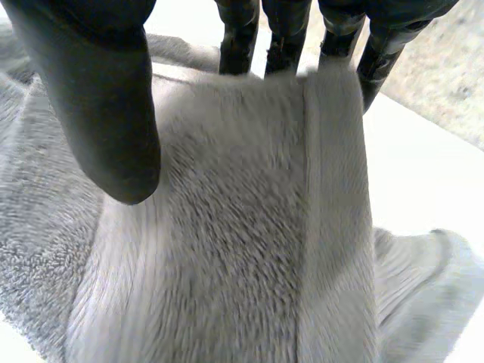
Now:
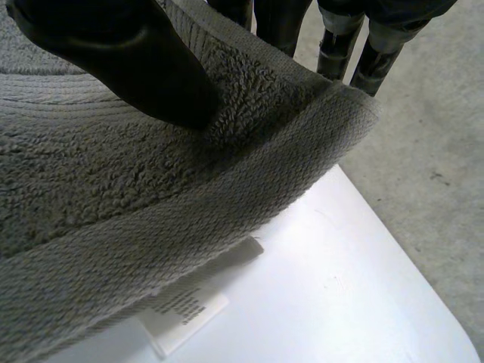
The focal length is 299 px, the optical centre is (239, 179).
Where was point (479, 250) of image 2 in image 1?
out of view
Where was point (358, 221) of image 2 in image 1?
out of view
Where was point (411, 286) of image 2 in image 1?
out of view
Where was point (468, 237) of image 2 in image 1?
out of view
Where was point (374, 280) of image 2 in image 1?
out of view
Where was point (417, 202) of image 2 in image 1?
out of view
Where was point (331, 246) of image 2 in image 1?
out of view
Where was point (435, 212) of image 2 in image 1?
out of view
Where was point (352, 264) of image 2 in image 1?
out of view
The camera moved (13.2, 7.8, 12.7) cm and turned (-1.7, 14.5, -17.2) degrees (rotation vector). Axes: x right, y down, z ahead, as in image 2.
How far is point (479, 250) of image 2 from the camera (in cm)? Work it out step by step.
Match in image 1: out of view, so can't triangulate
Depth by eye ≈ 42.5 cm
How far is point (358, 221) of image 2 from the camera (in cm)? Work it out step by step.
Match in image 1: out of view, so can't triangulate
Depth by eye ≈ 42.2 cm
